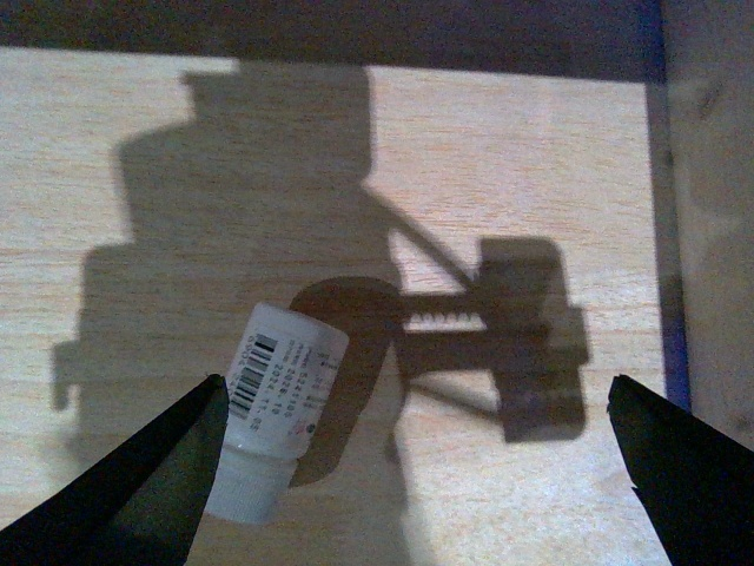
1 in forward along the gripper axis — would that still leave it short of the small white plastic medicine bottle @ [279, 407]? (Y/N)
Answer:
N
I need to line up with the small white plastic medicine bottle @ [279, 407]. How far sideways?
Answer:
left by 1.3 in
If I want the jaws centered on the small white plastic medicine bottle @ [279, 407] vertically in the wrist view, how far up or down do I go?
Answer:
down by 0.7 in
